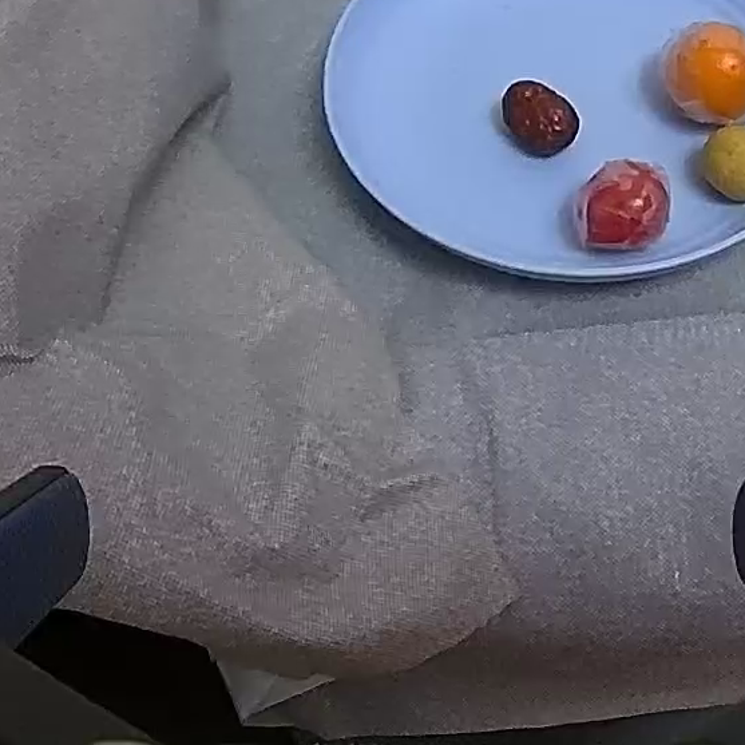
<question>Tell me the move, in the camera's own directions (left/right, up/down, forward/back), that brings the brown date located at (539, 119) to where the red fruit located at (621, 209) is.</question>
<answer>2 cm right; 3 cm down; 4 cm back</answer>
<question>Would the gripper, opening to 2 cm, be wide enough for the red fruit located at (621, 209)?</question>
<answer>no</answer>
